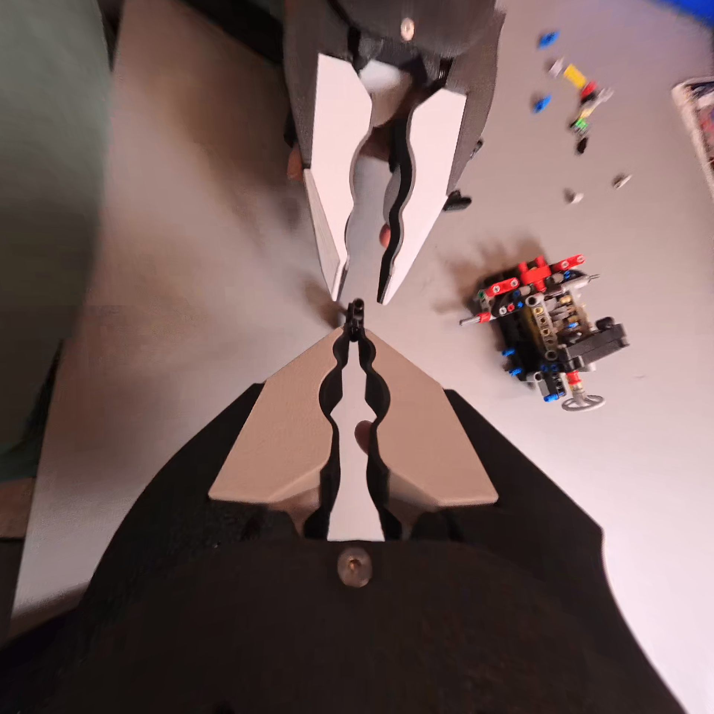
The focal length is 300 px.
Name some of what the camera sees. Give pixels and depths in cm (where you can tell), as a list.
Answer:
- partly built lego car (548, 332): 20.9 cm
- black pin (354, 314)

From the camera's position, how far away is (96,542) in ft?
0.561

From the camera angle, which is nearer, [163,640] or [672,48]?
[163,640]

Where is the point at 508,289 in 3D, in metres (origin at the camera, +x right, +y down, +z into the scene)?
(0.108, -0.048, 0.214)

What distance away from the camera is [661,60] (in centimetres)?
31.1

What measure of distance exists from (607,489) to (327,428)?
0.935 feet

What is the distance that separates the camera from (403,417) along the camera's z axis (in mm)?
84

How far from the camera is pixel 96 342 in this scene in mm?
181

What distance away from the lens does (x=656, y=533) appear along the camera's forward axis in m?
0.252

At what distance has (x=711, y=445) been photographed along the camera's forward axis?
274mm

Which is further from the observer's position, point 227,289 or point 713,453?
point 713,453

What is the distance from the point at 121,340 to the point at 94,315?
22 millimetres

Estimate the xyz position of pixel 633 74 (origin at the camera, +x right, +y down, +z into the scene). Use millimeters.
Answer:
(278, -284, 301)

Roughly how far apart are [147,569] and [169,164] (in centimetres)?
23.9

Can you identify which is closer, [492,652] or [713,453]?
[492,652]

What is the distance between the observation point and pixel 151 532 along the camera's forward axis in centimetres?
5.8

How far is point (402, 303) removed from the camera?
0.225m

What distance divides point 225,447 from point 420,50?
171 mm
